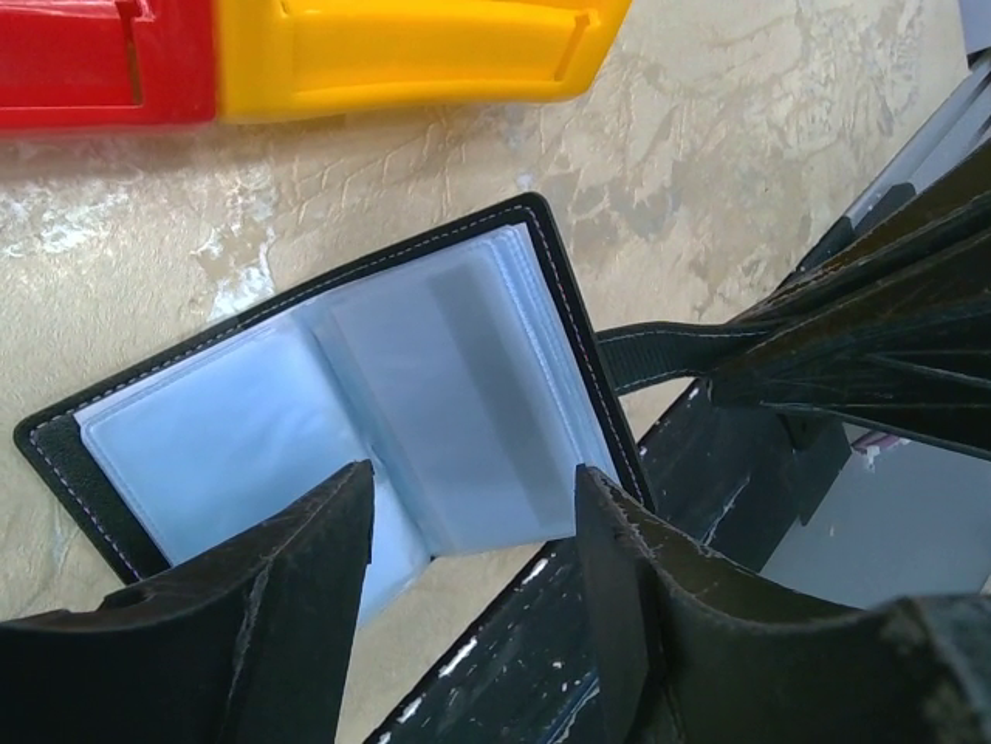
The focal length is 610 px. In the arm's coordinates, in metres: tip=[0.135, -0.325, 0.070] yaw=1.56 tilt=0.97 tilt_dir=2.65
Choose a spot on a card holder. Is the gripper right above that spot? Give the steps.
Card holder: pixel (434, 343)
Where the gripper would land: (397, 454)
Gap right in the picture ≈ 0.001 m
Gap up in the picture ≈ 0.033 m
Picture right, in the arm's axes = (cos(yaw), sin(yaw)) = (cos(1.56), sin(1.56)) = (0.011, 1.000)
Picture up, in the arm's axes = (-sin(yaw), cos(yaw)) = (-1.000, 0.011)
Move = gap right × picture right + gap up × picture up = 0.001 × (0.011, 1.000) + 0.033 × (-1.000, 0.011) = (-0.033, 0.001) m
Target = tip + move = (0.135, -0.325) + (-0.033, 0.001) = (0.102, -0.324) m
Length of the move = √((-0.033)² + 0.001²) = 0.033 m
Lined up (within 0.02 m)? 0.033 ≥ 0.02, so no
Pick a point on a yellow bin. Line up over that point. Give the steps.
Yellow bin: pixel (417, 56)
Where the gripper would land: (397, 454)
Gap right in the picture ≈ -0.007 m (as if seen from straight overhead; perspective puts the point's pixel right of the landing spot)
Gap up in the picture ≈ 0.108 m
Picture right, in the arm's axes = (cos(yaw), sin(yaw)) = (cos(1.56), sin(1.56)) = (0.011, 1.000)
Picture up, in the arm's axes = (-sin(yaw), cos(yaw)) = (-1.000, 0.011)
Move = gap right × picture right + gap up × picture up = -0.007 × (0.011, 1.000) + 0.108 × (-1.000, 0.011) = (-0.108, -0.006) m
Target = tip + move = (0.135, -0.325) + (-0.108, -0.006) = (0.027, -0.331) m
Length of the move = √((-0.108)² + (-0.006)²) = 0.108 m
Already lined up (within 0.02 m)? 0.108 ≥ 0.02, so no
